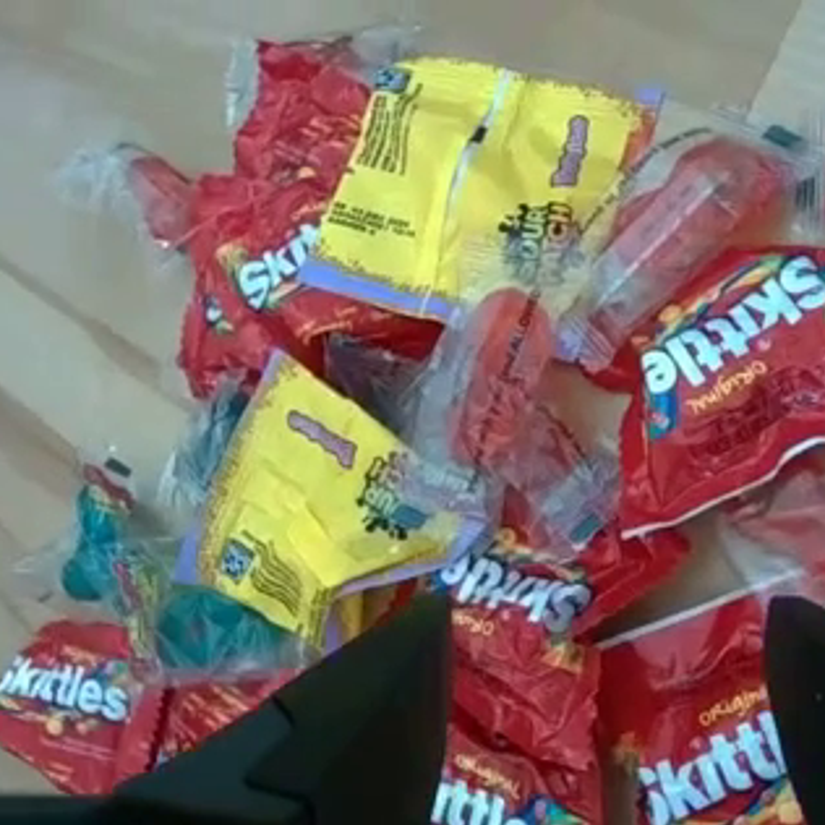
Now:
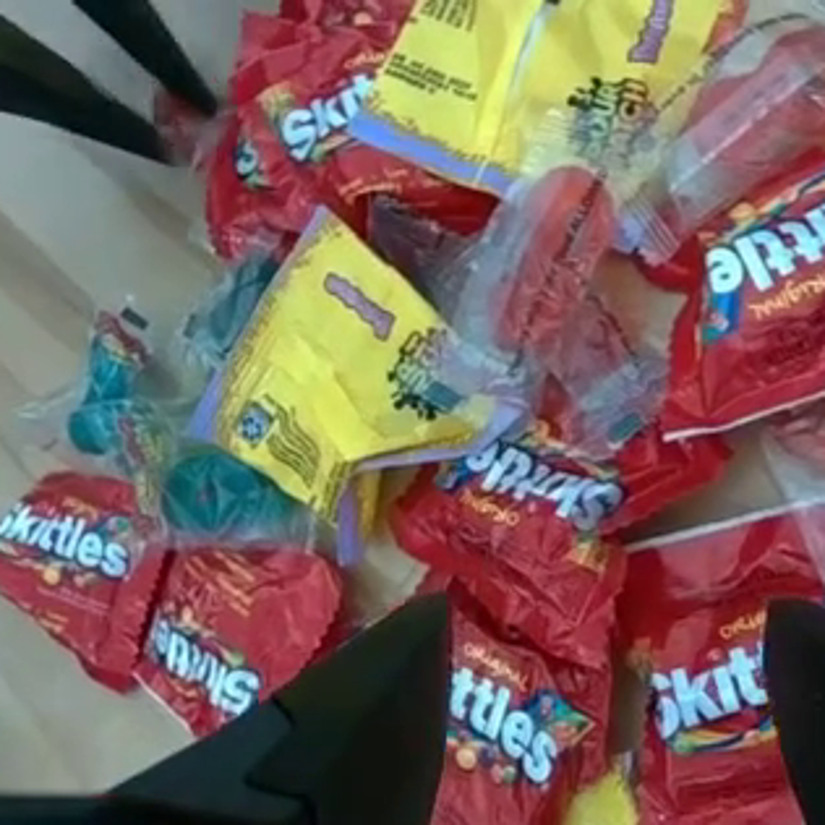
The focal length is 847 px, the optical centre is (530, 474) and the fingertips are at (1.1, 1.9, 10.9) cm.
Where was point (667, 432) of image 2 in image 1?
[625, 529]
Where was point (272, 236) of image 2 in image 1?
[238, 373]
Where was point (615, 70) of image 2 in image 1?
[540, 195]
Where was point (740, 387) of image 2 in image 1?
[688, 480]
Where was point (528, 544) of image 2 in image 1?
[505, 652]
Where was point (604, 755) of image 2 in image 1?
out of view
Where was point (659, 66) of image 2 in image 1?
[579, 188]
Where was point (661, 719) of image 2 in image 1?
[652, 813]
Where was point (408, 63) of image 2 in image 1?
[349, 210]
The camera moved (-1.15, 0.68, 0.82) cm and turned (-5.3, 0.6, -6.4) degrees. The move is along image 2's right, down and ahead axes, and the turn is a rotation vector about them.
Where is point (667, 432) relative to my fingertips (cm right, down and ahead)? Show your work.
Match in image 1: (625, 529)
Lens distortion: small
With the camera's turn undone = (625, 529) rotated by (5.3, -0.6, 6.4) degrees = (614, 460)
Parallax in x = 614 − 667 = -53 px
Pixels from centre = 614 − 530 = 84 px
Depth = (focal length × move right − pixels from centre × move ahead) / parallax = (847 × (-1.15) − 84 × 0.82) / (-53) = (-974.05 − 68.88) / (-53) = -1042.93 / (-53) = 19.7 cm
Right of the camera = (x − centre x) × depth / focal length = (667 − 530) × 19.7 / 847 = 3.2 cm
Down from the camera = (y − centre y) × depth / focal length = (432 − 474) × 19.7 / 847 = -1.0 cm
From the fingertips = (right, down, depth) − fingertips = (3.2, -1.0, 19.7) − (1.1, 1.9, 10.9) = (2.1, -2.9, 8.8) cm
Would closing now pinch that exact spot? no
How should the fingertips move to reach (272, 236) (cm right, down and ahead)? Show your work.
Match in image 1: (238, 373)
Lens distortion: small
With the camera's turn undone = (238, 373) rotated by (5.3, -0.6, 6.4) degrees = (241, 259)
Parallax in x = 241 − 272 = -31 px
Pixels from centre = 241 − 530 = -289 px
Depth = (focal length × move right − pixels from centre × move ahead) / parallax = (847 × (-1.15) − (-289) × 0.82) / (-31) = (-974.05 − (-236.98)) / (-31) = -737.07 / (-31) = 23.8 cm
Right of the camera = (x − centre x) × depth / focal length = (272 − 530) × 23.8 / 847 = -7.2 cm
Down from the camera = (y − centre y) × depth / focal length = (236 − 474) × 23.8 / 847 = -6.7 cm
From the fingertips = (right, down, depth) − fingertips = (-7.2, -6.7, 23.8) − (1.1, 1.9, 10.9) = (-8.3, -8.6, 12.9) cm
Would closing now pinch that exact spot? no
